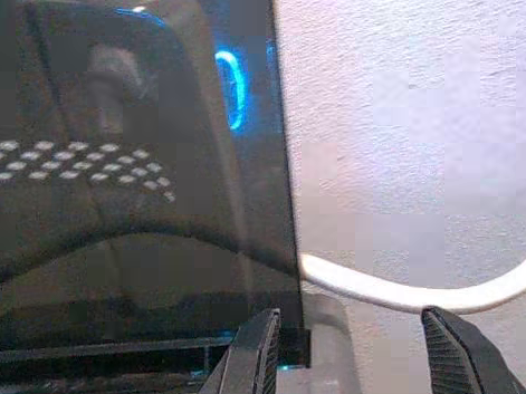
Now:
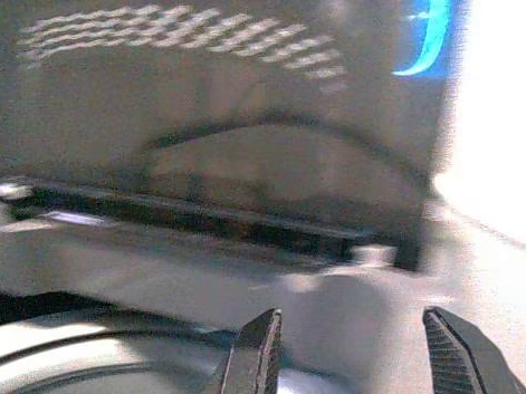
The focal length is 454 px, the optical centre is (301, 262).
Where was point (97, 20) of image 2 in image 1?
out of view
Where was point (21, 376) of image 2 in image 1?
out of view
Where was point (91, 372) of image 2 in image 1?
out of view
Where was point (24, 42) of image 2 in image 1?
out of view
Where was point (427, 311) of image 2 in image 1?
on the gripper
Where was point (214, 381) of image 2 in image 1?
on the gripper
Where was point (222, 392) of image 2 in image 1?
on the gripper
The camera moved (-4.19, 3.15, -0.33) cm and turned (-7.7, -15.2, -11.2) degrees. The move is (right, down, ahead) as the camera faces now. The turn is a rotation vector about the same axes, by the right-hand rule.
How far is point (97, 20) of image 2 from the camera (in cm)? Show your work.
In image 1: out of view, so can't triangulate
Depth: about 32.8 cm
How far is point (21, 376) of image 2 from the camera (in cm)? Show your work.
In image 1: out of view, so can't triangulate
Depth: about 41.3 cm
